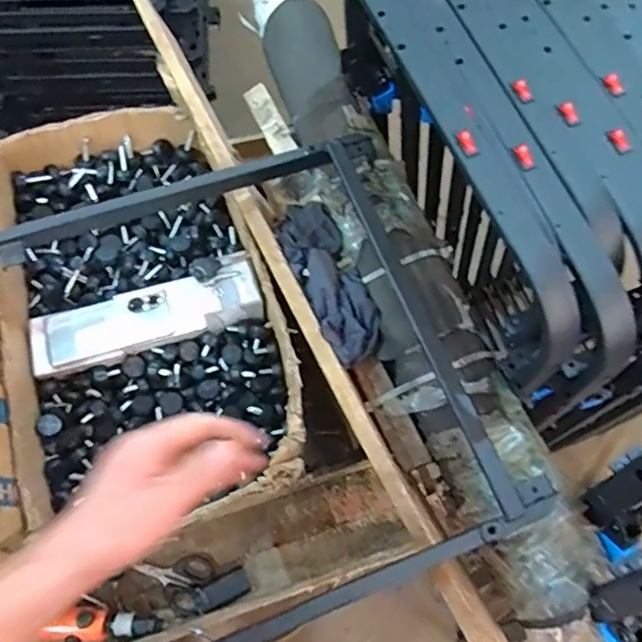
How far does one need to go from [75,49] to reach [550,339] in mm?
1276

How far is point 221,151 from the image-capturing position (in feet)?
2.519

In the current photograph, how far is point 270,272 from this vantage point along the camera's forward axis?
0.708 metres

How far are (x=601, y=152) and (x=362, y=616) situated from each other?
1.107 m

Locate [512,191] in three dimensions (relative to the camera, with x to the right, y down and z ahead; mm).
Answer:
(171, -116, 500)

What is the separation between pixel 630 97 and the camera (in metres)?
0.566

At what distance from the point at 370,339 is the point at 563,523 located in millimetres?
280

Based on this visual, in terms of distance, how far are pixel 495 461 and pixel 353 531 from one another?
30.2 centimetres

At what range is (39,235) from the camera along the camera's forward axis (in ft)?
2.089

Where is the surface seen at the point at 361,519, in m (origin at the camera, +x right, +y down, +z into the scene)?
(0.056, 0.278, 0.790)

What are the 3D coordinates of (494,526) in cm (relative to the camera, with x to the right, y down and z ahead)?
(16.3, 19.3, 53.0)

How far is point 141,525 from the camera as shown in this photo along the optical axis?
0.399 metres

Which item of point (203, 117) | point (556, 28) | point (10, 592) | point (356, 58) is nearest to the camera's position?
point (10, 592)

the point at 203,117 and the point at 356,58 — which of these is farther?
the point at 203,117

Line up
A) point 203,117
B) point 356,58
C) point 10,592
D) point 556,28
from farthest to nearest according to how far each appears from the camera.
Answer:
point 203,117 → point 356,58 → point 556,28 → point 10,592

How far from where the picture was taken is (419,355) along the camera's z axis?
2.128 feet

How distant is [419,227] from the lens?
69.8 cm

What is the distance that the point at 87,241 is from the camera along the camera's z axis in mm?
839

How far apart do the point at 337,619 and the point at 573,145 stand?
112.1 centimetres

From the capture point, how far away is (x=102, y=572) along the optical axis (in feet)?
1.279

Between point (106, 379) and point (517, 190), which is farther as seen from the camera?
point (106, 379)

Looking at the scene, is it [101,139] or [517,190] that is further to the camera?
[101,139]

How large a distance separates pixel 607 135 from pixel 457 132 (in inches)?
6.10
